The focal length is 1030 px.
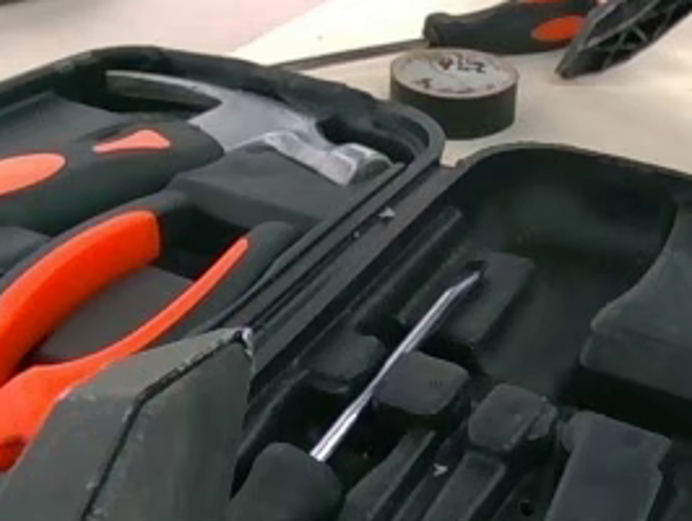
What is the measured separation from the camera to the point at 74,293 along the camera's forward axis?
0.857 ft

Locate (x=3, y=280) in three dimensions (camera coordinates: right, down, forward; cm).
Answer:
(-7.9, 0.5, 25.6)

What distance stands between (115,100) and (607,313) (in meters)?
0.198

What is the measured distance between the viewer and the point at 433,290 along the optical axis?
0.270 metres

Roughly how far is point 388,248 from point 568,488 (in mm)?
90

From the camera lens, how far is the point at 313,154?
32.5 cm

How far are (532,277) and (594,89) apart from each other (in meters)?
0.181

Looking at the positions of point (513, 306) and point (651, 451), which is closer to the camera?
point (651, 451)

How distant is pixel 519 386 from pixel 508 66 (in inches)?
9.10

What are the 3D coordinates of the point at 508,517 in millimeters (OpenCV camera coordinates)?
(33, 52, 204)

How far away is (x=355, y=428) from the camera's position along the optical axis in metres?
0.222

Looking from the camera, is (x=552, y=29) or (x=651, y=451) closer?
(x=651, y=451)

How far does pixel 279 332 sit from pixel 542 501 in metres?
0.069

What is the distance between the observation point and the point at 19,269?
25.9 centimetres

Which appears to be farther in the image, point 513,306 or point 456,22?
point 456,22

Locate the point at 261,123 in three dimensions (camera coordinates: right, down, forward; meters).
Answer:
(-0.026, -0.044, 0.343)

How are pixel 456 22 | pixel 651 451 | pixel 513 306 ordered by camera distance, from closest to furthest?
pixel 651 451, pixel 513 306, pixel 456 22

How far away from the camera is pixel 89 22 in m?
0.494

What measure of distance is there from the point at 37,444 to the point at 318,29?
427 millimetres

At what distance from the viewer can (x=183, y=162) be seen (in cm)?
31.7

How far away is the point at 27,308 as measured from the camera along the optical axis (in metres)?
0.248

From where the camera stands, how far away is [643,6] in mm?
418

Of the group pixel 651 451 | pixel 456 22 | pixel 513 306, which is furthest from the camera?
pixel 456 22
